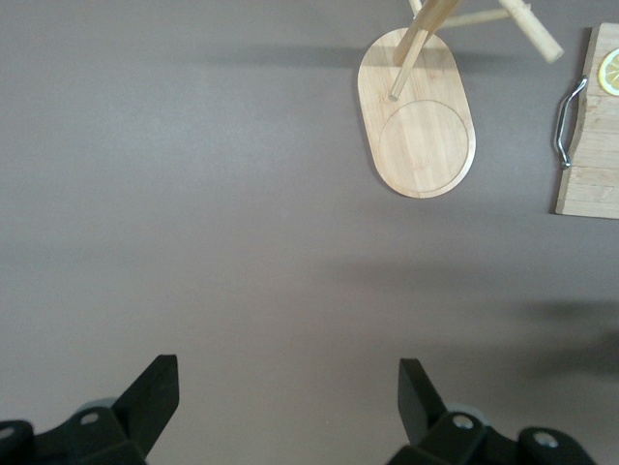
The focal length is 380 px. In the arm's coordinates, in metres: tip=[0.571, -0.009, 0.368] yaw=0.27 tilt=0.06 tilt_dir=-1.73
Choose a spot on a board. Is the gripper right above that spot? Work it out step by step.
Board: at (420, 133)
Spot straight below the gripper: (312, 241)
Error right in the picture ≈ 0.147 m
Error up in the picture ≈ 0.146 m
Picture right, in the arm's axes = (cos(yaw), sin(yaw)) = (cos(0.27), sin(0.27)) = (0.964, 0.267)
Picture up, in the arm's axes = (-sin(yaw), cos(yaw)) = (-0.267, 0.964)
Move = error right * picture right + error up * picture up = 0.147 * (0.964, 0.267) + 0.146 * (-0.267, 0.964) = (0.103, 0.180) m
Goal = tip + move = (0.571, -0.009) + (0.103, 0.180) = (0.674, 0.171) m
Distance to move = sqrt(0.103^2 + 0.180^2) = 0.207 m
Lined up (within 0.02 m)? 0.207 >= 0.02, so no
